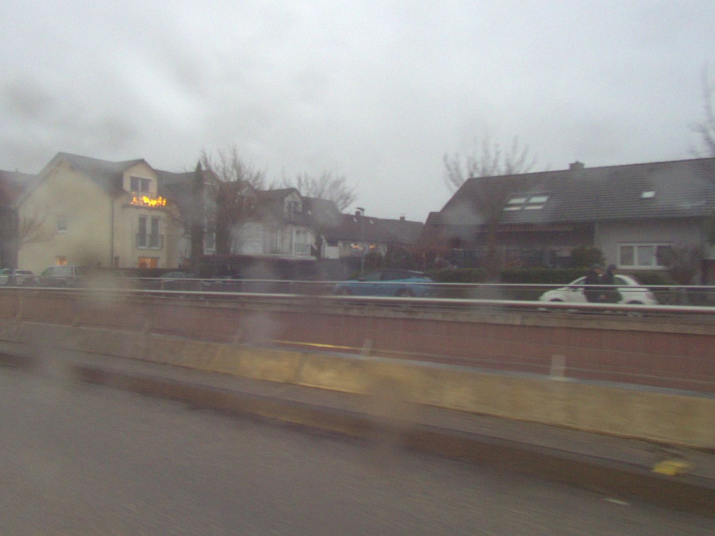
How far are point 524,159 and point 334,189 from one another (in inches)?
231

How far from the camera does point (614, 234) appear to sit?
3230 cm

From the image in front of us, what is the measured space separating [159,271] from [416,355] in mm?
22499

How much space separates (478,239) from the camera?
37.8 metres

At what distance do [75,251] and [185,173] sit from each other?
9391 mm

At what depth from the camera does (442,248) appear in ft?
115

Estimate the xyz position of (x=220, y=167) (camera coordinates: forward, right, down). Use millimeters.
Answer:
(36040, -8983, -6417)

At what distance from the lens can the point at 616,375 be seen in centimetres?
1265

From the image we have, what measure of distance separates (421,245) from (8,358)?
27.8 metres

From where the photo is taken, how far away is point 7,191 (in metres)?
48.0

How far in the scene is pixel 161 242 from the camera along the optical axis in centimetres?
3898

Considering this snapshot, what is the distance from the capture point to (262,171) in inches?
1425

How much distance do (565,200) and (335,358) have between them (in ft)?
76.2

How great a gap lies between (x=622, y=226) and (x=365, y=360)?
855 inches

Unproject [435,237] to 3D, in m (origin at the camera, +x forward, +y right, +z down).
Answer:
(34.79, 4.65, -1.78)

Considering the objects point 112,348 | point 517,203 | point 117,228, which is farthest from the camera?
point 117,228

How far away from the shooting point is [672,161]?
117 ft

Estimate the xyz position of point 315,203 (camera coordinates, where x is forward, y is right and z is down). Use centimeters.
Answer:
(1786, -133, -200)

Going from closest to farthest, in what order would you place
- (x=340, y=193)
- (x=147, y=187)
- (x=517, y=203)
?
(x=517, y=203)
(x=340, y=193)
(x=147, y=187)

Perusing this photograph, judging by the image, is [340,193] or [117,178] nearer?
[340,193]

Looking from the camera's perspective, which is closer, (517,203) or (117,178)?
(517,203)

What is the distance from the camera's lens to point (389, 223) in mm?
79959

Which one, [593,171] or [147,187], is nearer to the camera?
[593,171]
